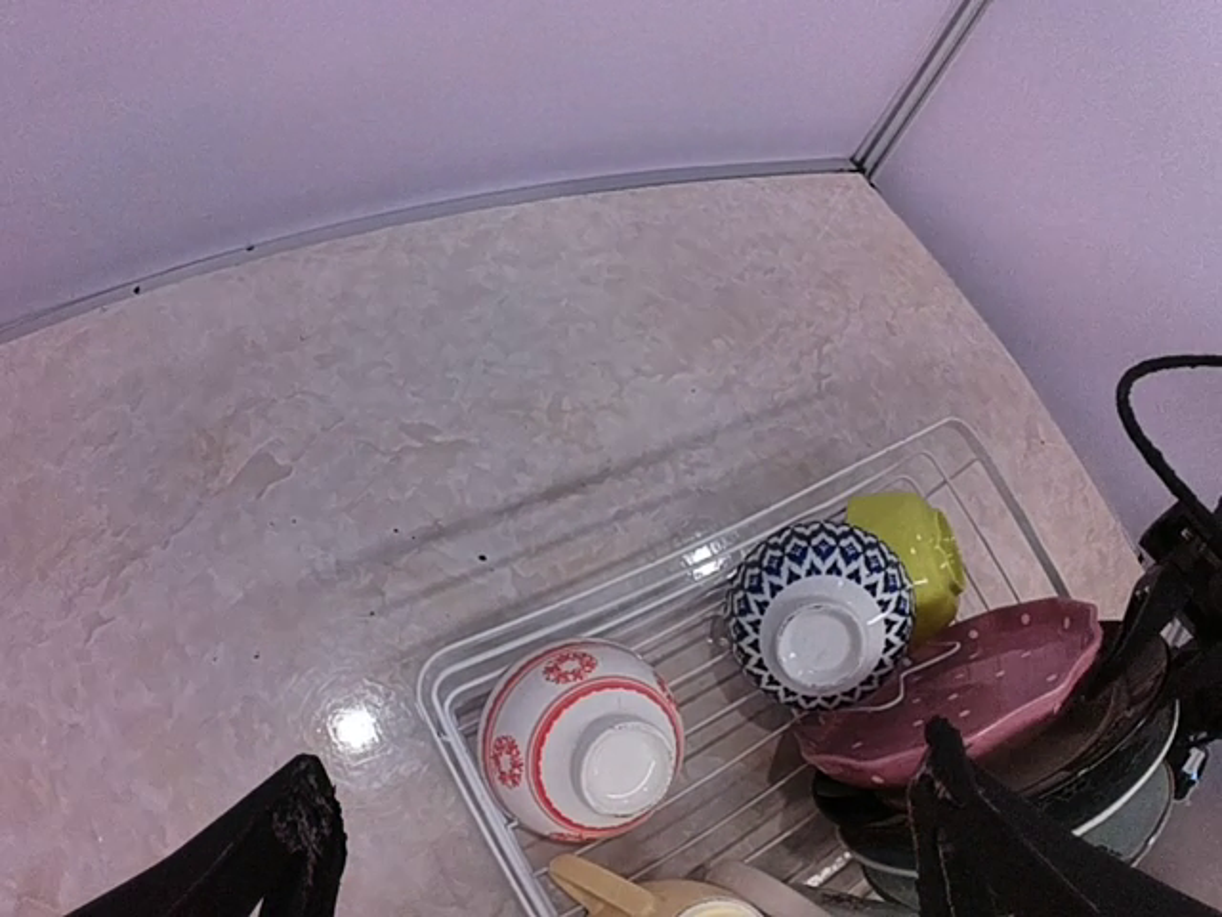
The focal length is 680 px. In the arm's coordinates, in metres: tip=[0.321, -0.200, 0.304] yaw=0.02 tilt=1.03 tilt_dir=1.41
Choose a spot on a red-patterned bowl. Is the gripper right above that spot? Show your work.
Red-patterned bowl: pixel (579, 726)
Going straight down, the gripper lands at: (471, 816)
Gap right in the picture ≈ 0.042 m
Gap up in the picture ≈ 0.042 m
Picture right, in the arm's axes = (cos(yaw), sin(yaw)) = (cos(0.02), sin(0.02)) = (1.000, 0.020)
Picture up, in the arm's axes = (-sin(yaw), cos(yaw)) = (-0.020, 1.000)
Move = gap right · picture right + gap up · picture up = 0.042 · (1.000, 0.020) + 0.042 · (-0.020, 1.000) = (0.041, 0.043) m
Goal = tip + move = (0.321, -0.200) + (0.041, 0.043) = (0.362, -0.157) m
Distance to move = √(0.041² + 0.043²) = 0.059 m
Lined up (within 0.02 m)? 0.059 ≥ 0.02, so no
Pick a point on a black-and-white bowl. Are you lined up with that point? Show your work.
Black-and-white bowl: pixel (821, 593)
Going straight down, the gripper lands at: (471, 816)
Gap right in the picture ≈ 0.165 m
Gap up in the picture ≈ 0.108 m
Picture right, in the arm's axes = (cos(yaw), sin(yaw)) = (cos(0.02), sin(0.02)) = (1.000, 0.020)
Picture up, in the arm's axes = (-sin(yaw), cos(yaw)) = (-0.020, 1.000)
Move = gap right · picture right + gap up · picture up = 0.165 · (1.000, 0.020) + 0.108 · (-0.020, 1.000) = (0.163, 0.111) m
Goal = tip + move = (0.321, -0.200) + (0.163, 0.111) = (0.484, -0.089) m
Distance to move = √(0.163² + 0.111²) = 0.197 m
Lined up (within 0.02 m)? 0.197 ≥ 0.02, so no
